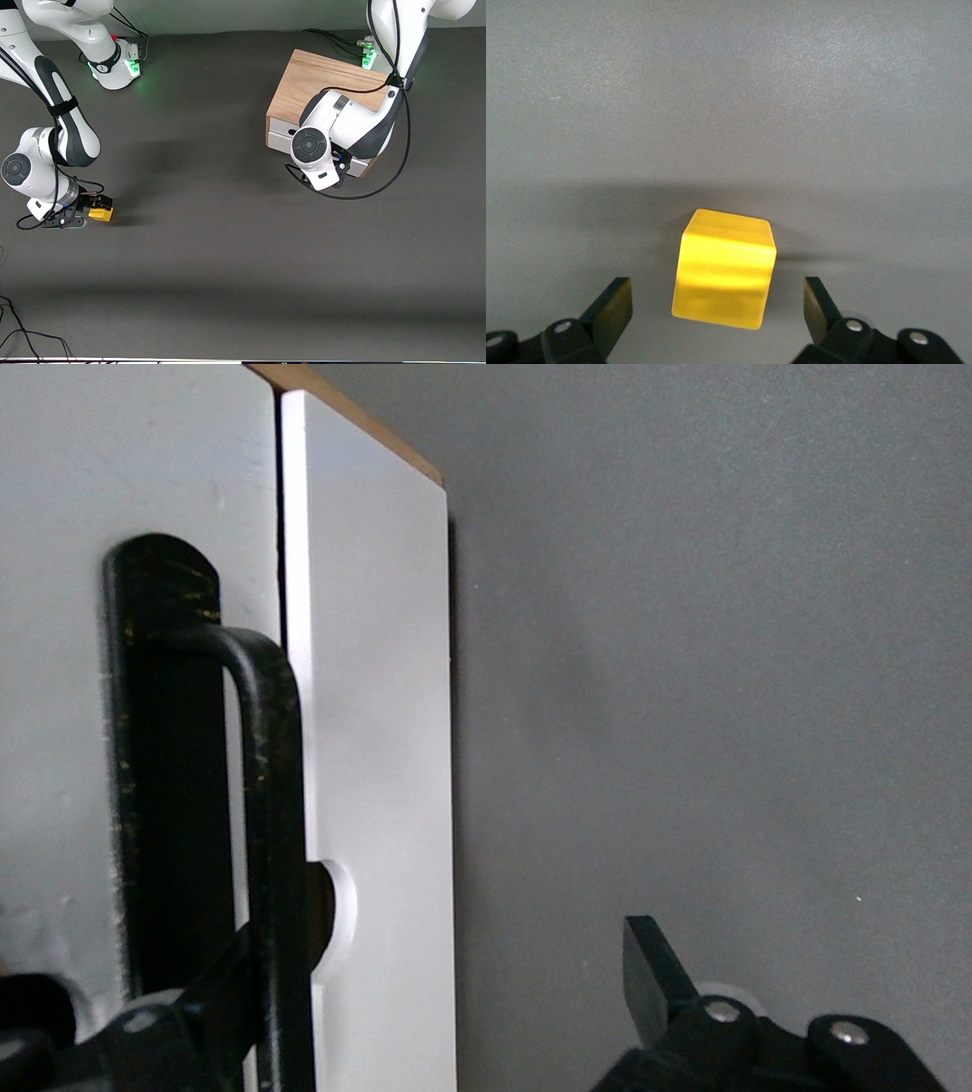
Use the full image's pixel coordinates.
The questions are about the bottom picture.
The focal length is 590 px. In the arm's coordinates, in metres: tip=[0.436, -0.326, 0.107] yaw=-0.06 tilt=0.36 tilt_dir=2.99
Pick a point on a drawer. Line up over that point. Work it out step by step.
Drawer: pixel (90, 668)
Going straight down, the gripper lands at: (556, 855)
Error right in the image ≈ -0.053 m
Error up in the image ≈ 0.080 m
Image right, in the arm's axes = (cos(yaw), sin(yaw)) = (cos(-0.06), sin(-0.06)) = (0.998, -0.060)
Image up, in the arm's axes = (-sin(yaw), cos(yaw)) = (0.060, 0.998)
Move = error right × image right + error up × image up = -0.053 × (0.998, -0.060) + 0.080 × (0.060, 0.998) = (-0.048, 0.083) m
New position = tip + move = (0.436, -0.326) + (-0.048, 0.083) = (0.388, -0.243) m
Distance to move = √((-0.048)² + 0.083²) = 0.096 m
Lined up already (within 0.02 m)? 0.096 ≥ 0.02, so no
